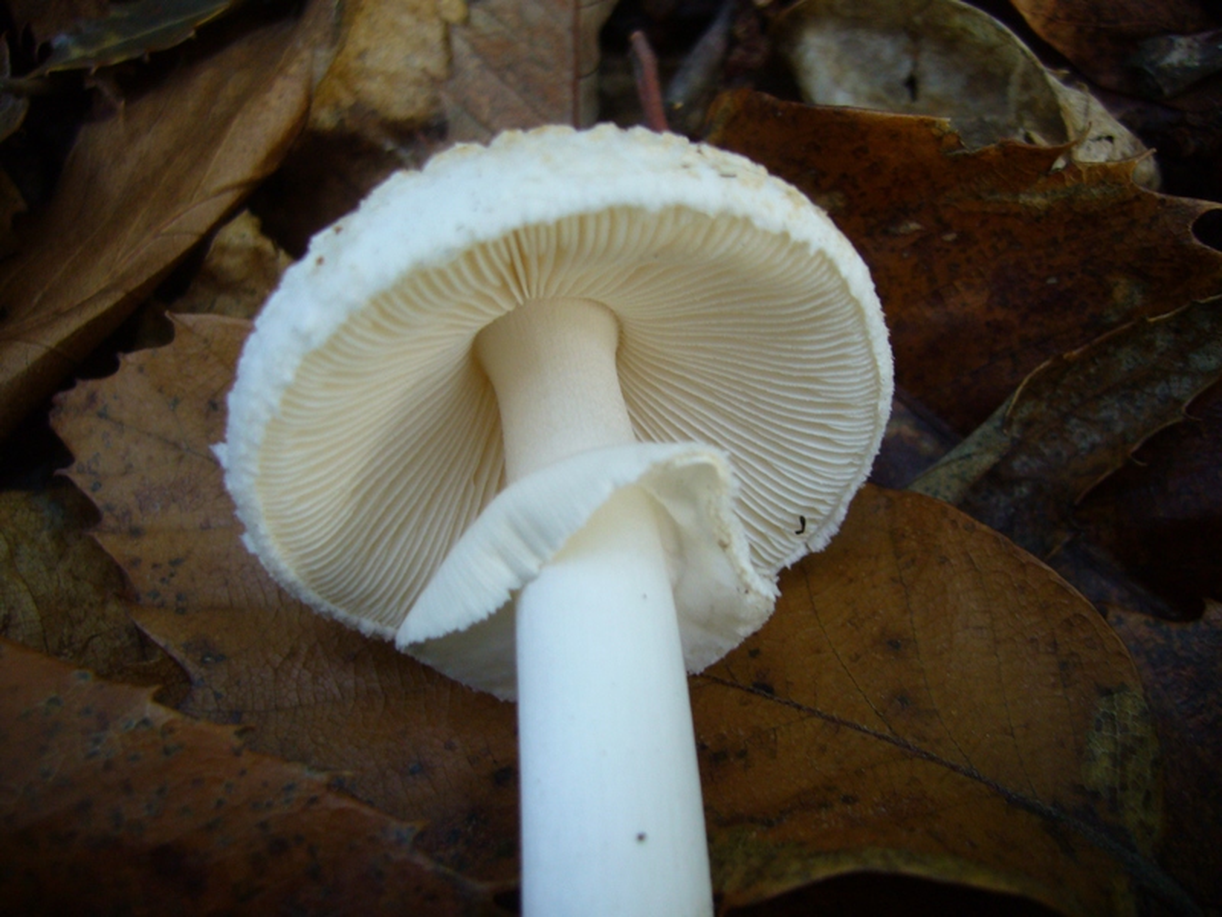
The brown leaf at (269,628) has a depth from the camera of 136 mm.
